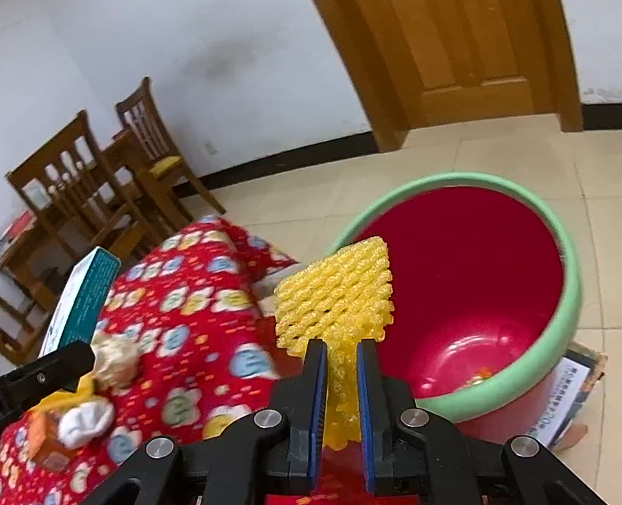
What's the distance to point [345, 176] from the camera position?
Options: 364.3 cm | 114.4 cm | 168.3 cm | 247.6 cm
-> 168.3 cm
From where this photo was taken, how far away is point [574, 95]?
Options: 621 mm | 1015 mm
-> 1015 mm
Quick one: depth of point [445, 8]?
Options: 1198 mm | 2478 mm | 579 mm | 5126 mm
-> 1198 mm
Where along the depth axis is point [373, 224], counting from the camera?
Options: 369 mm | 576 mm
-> 369 mm
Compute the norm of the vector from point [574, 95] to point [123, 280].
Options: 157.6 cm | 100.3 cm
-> 157.6 cm
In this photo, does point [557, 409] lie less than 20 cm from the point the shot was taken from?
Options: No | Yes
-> No
